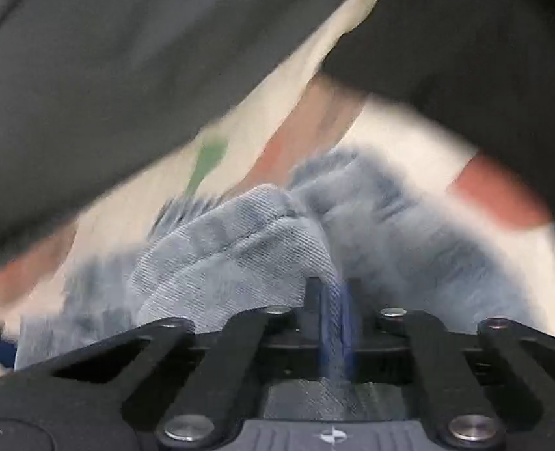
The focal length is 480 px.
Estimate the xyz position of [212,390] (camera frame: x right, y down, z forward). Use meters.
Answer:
(-0.010, 0.024, 0.068)

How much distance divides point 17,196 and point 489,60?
1.540 feet

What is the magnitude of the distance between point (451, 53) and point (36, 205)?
0.443 m

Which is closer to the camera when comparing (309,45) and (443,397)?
(443,397)

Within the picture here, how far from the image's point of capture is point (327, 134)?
0.324 metres

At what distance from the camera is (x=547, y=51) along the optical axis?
0.743 feet

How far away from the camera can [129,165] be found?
47.1cm

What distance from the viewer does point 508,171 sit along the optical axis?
222 millimetres

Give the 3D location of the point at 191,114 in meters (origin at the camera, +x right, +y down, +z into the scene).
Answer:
(-0.081, -0.102, 0.439)

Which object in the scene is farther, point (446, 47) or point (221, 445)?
point (446, 47)

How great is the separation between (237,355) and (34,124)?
0.433m

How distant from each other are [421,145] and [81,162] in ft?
1.119

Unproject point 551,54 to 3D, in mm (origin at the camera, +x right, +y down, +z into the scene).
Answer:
(150, -92, 224)

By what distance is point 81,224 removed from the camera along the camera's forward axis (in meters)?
0.464

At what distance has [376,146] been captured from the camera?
0.288 meters

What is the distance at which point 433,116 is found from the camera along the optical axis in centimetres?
26.1

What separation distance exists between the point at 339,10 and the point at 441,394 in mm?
348

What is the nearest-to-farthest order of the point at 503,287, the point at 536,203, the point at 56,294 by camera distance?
the point at 503,287
the point at 536,203
the point at 56,294

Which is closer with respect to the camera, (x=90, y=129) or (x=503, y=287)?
(x=503, y=287)

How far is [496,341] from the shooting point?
0.260ft

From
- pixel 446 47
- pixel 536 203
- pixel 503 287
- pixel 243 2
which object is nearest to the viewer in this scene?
pixel 503 287

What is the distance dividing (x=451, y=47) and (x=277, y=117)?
154 mm

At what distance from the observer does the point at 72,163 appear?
1.501ft
